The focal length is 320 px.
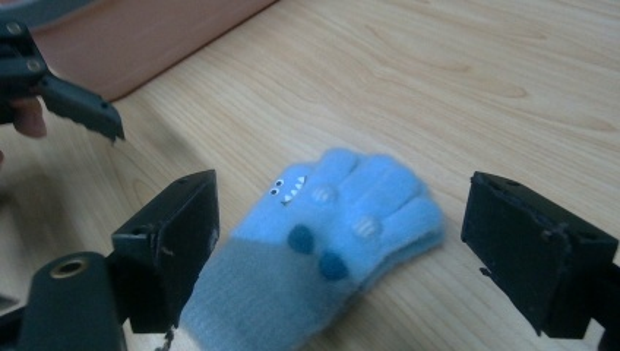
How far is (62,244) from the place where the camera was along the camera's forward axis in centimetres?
20.0

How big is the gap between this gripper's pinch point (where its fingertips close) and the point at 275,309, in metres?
0.07

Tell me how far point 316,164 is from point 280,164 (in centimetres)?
3.0

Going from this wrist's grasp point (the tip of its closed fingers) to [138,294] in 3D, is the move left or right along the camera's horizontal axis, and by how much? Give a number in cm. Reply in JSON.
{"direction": "left", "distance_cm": 4.5}

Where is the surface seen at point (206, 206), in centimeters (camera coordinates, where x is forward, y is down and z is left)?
(8.8, 0.9, 2.9)

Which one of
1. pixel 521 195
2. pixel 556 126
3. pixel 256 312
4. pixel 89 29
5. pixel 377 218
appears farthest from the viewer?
pixel 89 29

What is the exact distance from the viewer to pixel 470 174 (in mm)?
185

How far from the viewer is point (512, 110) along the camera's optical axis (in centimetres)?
20.6

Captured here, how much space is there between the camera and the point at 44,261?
19.5 centimetres

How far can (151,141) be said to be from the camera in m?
0.24

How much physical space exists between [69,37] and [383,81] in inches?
8.86

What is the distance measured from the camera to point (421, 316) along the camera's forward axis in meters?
0.15

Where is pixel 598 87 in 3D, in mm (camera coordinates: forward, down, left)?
(206, -57, -189)

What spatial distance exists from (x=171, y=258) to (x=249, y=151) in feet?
0.51

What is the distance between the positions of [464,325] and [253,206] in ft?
0.41

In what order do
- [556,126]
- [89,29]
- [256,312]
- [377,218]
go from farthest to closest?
[89,29] → [556,126] → [377,218] → [256,312]

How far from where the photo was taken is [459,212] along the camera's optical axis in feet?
0.57

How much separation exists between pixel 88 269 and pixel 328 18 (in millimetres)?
293

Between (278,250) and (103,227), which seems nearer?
(278,250)

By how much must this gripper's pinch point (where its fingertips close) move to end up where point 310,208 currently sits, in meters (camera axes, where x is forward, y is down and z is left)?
(0.055, 0.011, 0.008)

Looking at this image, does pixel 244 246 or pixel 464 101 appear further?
pixel 464 101

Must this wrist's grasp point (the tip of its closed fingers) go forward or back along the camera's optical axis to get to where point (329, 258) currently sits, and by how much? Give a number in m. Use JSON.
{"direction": "forward", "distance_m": 0.039}

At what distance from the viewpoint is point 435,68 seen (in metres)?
0.24

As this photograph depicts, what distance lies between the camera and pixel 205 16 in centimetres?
27.8

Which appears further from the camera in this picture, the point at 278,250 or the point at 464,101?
the point at 464,101

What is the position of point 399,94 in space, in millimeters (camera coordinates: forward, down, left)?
(228, -58, -65)
